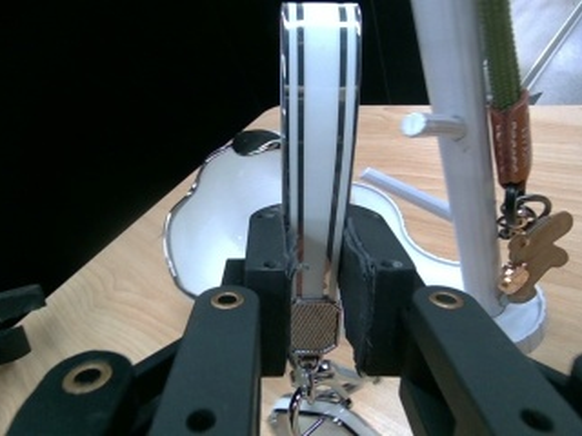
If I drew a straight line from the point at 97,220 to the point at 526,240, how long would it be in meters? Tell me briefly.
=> My estimate is 0.889 m.
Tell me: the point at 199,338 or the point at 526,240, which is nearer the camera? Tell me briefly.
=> The point at 199,338, it seems.
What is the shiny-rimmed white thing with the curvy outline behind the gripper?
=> It looks like a shallow decorative dish or tray.
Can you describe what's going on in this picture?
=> A black two-fingered gripper is holding an upright strap with dark stripes, and metal hardware hangs below it. Behind it, a shallow wavy-edged dish and a stand with short pegs sit on a table. Another strap hangs from the stand on the right, and the area at the upper left is very dark.
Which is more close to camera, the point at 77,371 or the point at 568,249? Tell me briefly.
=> Looks like the point at 77,371.
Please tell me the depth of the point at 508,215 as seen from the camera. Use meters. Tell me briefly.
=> I'd estimate 0.171 m.
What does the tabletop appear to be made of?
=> Light-coloured wood or wood laminate.
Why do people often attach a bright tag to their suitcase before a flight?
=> It helps them spot their own bag quickly among many similar ones.
